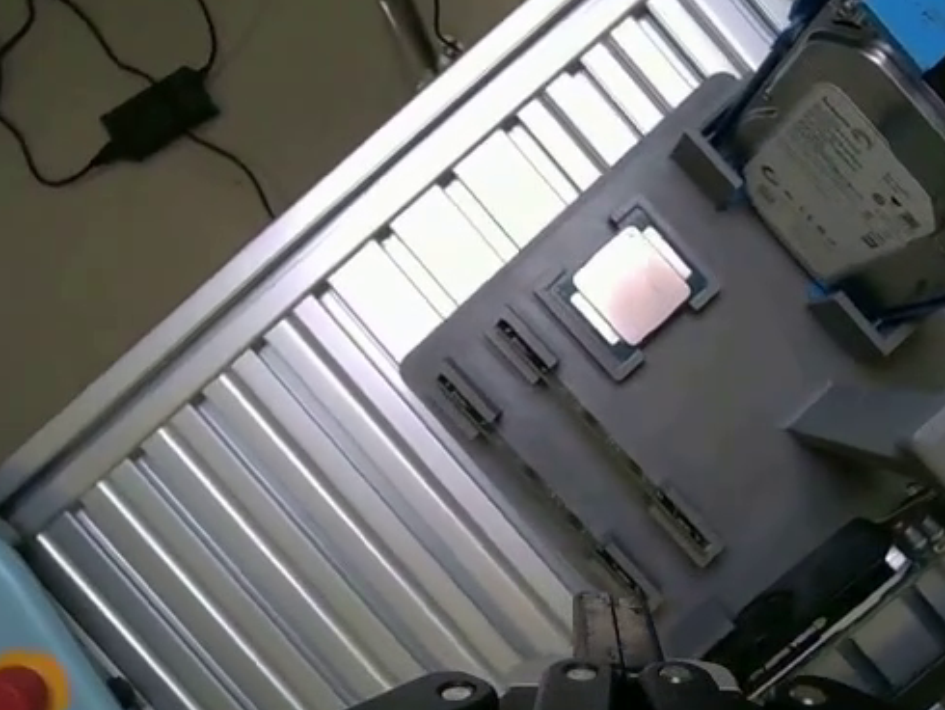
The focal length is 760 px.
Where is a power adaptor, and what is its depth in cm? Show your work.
Position in the image: (174, 103)
Endpoints: (109, 146), (205, 86)
Apparent size = √((205 - 109)² + (146 - 86)²) = 113 px
Physical size ≈ 18.0 cm
Distance = focal length · physical size / apparent size = 760 · 18.0 / 113 = 121.1 cm
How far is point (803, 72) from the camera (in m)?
0.23
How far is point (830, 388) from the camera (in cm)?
35.0
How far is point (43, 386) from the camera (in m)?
1.21
